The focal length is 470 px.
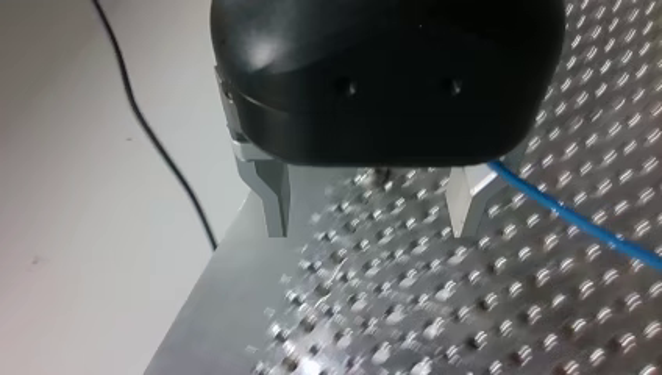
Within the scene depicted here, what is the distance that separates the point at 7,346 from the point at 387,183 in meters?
1.15

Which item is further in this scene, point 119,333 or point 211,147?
point 211,147

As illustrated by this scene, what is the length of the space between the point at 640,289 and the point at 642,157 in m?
0.08

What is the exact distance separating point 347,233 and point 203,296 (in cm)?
8.7

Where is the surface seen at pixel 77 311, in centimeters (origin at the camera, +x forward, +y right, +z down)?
(108.4, -59.0, 24.9)

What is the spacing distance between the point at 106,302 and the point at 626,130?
43.18 inches

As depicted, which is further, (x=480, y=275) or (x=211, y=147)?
(x=211, y=147)

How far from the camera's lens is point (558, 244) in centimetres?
24.2

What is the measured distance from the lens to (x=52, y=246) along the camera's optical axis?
3.925 feet

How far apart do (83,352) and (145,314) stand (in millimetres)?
149

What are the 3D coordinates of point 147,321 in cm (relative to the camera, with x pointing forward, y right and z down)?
(104.4, -41.4, 26.0)

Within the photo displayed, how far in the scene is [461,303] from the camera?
236 mm

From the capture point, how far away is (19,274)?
3.835 feet

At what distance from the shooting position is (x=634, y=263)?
23.0 centimetres

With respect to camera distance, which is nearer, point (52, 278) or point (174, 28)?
point (52, 278)

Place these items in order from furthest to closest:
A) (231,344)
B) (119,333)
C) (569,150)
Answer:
(119,333), (569,150), (231,344)

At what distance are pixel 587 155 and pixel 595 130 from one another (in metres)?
0.02

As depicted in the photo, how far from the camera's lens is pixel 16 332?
42.62 inches

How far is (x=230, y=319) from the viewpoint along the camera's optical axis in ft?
0.83

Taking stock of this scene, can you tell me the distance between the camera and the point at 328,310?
9.73 inches

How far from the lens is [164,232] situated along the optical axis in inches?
45.65

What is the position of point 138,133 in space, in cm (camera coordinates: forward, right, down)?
(136.5, -56.8, -19.7)

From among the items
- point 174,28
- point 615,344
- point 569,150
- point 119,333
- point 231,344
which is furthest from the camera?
point 174,28
